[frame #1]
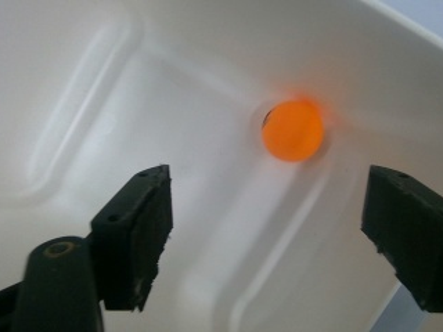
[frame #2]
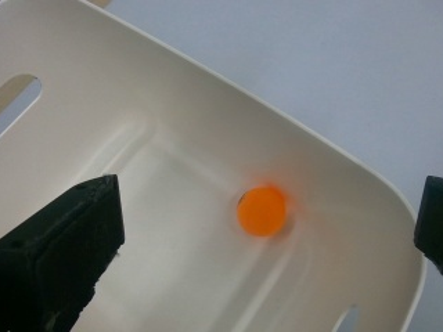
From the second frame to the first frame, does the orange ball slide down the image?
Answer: no
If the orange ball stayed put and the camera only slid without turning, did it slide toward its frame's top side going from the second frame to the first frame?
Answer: no
